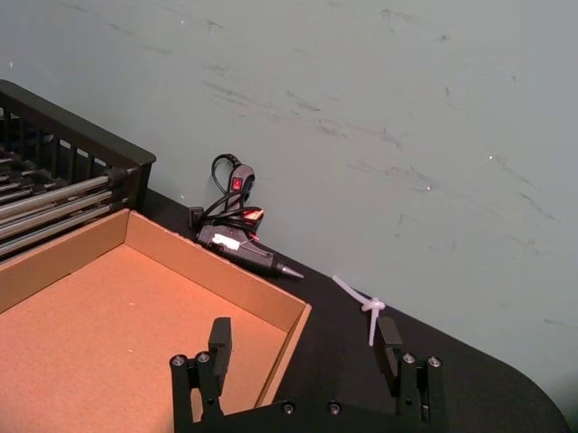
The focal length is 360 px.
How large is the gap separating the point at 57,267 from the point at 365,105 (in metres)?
0.310

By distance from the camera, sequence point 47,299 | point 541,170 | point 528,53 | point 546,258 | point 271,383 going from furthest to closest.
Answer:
1. point 546,258
2. point 541,170
3. point 528,53
4. point 47,299
5. point 271,383

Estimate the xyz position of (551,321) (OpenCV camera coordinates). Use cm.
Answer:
(27.5, 10.6, 37.2)

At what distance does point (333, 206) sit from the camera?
15.81 inches

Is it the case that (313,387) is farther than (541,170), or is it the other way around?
(541,170)

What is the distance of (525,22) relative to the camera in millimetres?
288

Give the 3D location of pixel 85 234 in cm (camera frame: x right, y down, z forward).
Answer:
(-17.3, 1.0, 29.7)

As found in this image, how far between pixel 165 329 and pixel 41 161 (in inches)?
9.63

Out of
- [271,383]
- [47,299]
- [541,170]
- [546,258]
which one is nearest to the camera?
[271,383]

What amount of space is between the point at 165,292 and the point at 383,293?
0.246 m

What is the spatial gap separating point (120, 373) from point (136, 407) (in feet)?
0.093

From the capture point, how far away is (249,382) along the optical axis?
273mm

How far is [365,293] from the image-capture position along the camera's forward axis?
0.432m

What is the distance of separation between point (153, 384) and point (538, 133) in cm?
37.5

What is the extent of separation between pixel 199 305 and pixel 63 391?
12.3 cm

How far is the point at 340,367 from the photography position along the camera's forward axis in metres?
0.320

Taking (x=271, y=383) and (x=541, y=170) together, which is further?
(x=541, y=170)

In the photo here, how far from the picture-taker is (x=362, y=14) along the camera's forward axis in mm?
325

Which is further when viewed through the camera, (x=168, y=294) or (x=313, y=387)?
(x=168, y=294)

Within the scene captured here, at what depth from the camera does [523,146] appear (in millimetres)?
320

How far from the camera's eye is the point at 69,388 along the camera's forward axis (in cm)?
22.3

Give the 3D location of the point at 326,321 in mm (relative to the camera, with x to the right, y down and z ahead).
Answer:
(36, 103, 367)

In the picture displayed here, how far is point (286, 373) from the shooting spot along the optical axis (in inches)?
11.57
